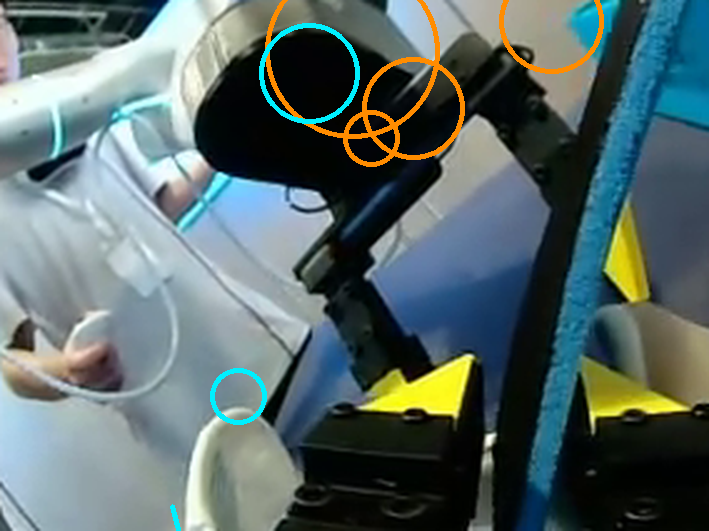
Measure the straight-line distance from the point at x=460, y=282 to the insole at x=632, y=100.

53.4 cm

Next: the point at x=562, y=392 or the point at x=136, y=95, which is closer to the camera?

the point at x=562, y=392

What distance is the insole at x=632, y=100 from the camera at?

6.3 cm

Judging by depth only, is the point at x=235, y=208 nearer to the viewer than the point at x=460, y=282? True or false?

false

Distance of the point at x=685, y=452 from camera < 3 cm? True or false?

false

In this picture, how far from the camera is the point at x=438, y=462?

7.9 cm

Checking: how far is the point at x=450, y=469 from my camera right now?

7.9 cm

